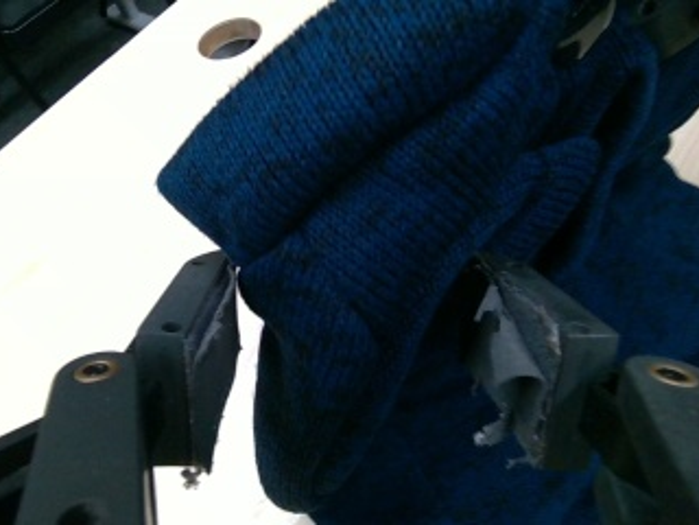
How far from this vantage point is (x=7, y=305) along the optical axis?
0.25m

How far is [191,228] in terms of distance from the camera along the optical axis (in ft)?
0.85

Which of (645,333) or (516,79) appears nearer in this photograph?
(516,79)

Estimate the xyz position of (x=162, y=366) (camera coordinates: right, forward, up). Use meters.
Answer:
(-0.028, 0.068, -0.015)

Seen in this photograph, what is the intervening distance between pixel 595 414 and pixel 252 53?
1.106 feet

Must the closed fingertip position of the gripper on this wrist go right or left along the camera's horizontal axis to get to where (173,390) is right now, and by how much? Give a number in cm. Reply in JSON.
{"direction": "left", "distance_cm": 2.6}

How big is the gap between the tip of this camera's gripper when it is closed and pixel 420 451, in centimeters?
9.0

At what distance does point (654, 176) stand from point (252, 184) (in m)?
0.21

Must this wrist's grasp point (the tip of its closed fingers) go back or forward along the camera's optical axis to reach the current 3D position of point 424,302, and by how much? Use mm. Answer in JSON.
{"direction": "back", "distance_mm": 27}

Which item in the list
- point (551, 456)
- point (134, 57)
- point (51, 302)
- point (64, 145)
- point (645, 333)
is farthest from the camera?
point (134, 57)

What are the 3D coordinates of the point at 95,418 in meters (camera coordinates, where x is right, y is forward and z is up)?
(-0.031, 0.055, -0.019)

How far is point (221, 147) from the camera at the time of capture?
0.08m

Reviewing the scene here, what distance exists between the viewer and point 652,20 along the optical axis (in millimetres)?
99

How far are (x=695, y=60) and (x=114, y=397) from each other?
0.526ft

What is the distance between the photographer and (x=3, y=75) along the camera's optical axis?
1594 mm

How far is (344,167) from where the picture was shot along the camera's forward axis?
0.08 metres

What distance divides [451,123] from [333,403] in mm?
57

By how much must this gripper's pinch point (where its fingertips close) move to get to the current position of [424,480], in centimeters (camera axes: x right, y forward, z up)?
(2.6, 5.7, -7.0)

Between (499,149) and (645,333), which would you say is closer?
(499,149)

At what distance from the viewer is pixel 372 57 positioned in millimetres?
87

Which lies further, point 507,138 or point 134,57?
point 134,57

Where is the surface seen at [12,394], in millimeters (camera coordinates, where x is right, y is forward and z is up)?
(-167, 220, -66)

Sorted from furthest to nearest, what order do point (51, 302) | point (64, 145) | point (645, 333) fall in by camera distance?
point (64, 145) > point (51, 302) > point (645, 333)

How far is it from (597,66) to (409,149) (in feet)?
0.16

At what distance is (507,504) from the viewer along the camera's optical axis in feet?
0.56

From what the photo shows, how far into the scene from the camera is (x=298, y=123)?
0.09m

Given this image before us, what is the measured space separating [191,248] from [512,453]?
181mm
